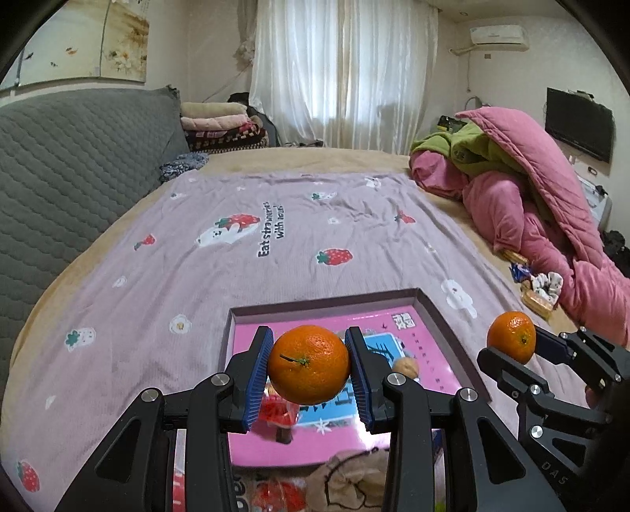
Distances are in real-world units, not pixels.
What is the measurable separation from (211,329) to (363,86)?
286.0 centimetres

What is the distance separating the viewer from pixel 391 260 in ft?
1.597

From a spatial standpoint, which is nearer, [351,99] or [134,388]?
[134,388]

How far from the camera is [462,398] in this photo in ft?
0.206

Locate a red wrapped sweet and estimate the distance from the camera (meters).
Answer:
(278, 412), 0.203 meters

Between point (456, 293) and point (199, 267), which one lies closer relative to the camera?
point (456, 293)

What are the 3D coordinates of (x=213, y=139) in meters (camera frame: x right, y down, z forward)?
(-0.731, -0.977, 1.525)

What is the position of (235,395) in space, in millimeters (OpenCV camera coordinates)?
(-26, 43, 73)

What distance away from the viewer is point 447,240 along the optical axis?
0.547 m

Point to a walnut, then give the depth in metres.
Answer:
(408,367), 0.253 metres

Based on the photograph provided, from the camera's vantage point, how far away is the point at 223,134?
4.994 feet

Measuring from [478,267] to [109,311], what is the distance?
29.74 inches

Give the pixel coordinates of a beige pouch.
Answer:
(351,479)

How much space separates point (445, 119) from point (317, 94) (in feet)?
5.485

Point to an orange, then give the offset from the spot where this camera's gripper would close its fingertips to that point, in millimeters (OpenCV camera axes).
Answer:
[309, 364], offset (0, 4, -36)

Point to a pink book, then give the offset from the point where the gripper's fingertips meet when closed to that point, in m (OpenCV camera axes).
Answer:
(315, 437), offset (0.005, 0.142, 0.082)

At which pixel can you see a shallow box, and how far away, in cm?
(436, 323), 32.5 cm

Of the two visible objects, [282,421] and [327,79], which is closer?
[282,421]

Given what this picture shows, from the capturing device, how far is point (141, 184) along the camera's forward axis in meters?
0.867

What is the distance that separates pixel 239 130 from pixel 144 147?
2.778ft

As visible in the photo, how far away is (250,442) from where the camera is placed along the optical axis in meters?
0.204

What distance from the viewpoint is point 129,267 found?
0.433m

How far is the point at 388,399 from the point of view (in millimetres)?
73
